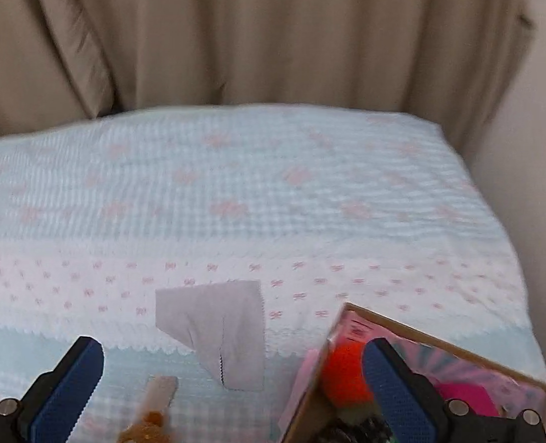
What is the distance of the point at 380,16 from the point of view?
564mm

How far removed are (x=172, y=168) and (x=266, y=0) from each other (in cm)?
42.4

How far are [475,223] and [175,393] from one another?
57.6cm

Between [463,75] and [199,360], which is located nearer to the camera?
[199,360]

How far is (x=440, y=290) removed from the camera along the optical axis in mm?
400

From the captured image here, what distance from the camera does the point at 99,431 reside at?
0.24 meters

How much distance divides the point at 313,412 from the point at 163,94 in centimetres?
71.2

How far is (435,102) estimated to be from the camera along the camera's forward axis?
0.73 metres

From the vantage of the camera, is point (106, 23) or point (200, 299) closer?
point (200, 299)

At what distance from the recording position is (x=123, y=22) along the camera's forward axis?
54.3 cm

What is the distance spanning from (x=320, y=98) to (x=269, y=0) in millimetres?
276

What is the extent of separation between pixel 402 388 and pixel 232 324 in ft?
1.00

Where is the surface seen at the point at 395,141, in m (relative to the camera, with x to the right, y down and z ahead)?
(0.260, -0.171, 0.596)

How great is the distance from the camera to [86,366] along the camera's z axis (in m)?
0.08

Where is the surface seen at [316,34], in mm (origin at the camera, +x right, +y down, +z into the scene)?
(114, -426, 602)

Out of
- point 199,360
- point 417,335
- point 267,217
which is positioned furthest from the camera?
point 267,217

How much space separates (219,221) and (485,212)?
53.1cm

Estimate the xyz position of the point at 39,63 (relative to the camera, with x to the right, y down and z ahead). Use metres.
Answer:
(-0.531, -0.404, 0.504)

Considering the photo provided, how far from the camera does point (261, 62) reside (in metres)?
0.66

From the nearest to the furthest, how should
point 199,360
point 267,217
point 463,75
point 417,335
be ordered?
point 417,335 < point 199,360 < point 267,217 < point 463,75

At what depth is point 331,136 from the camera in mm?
577

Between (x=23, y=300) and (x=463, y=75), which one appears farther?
(x=463, y=75)

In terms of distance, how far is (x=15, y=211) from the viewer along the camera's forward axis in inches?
17.34
